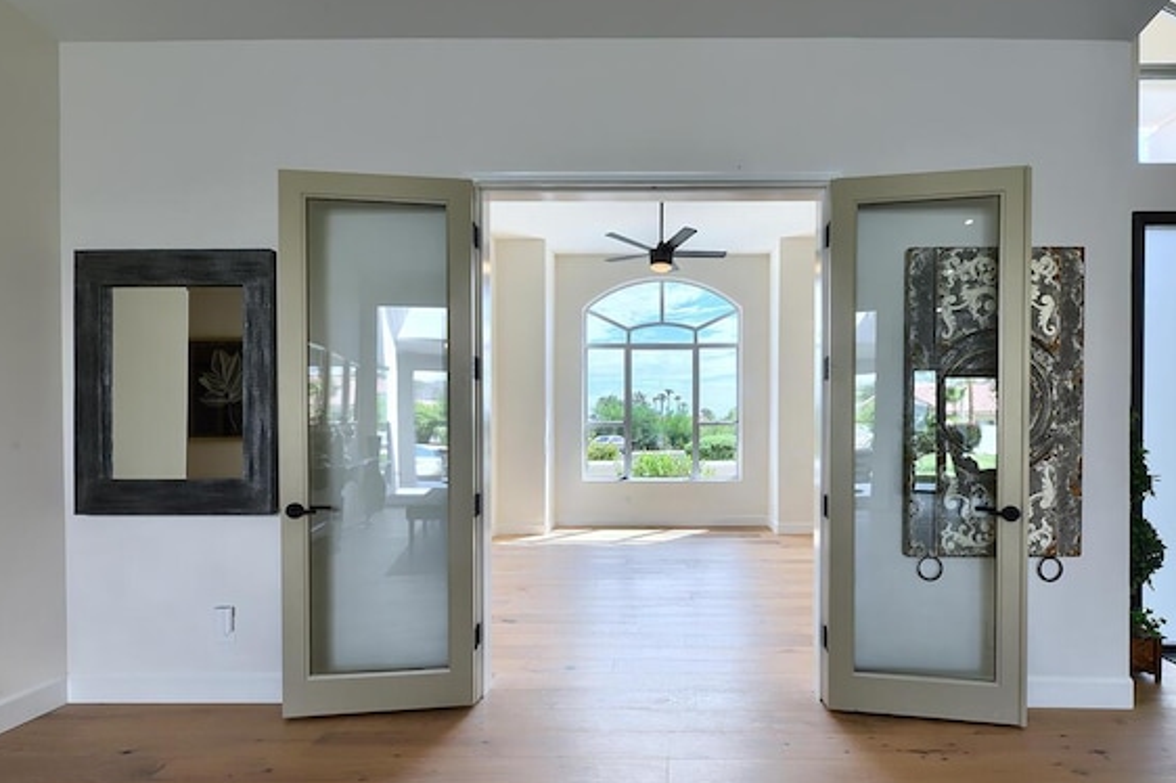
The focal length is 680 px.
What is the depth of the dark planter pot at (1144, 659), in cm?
337.5
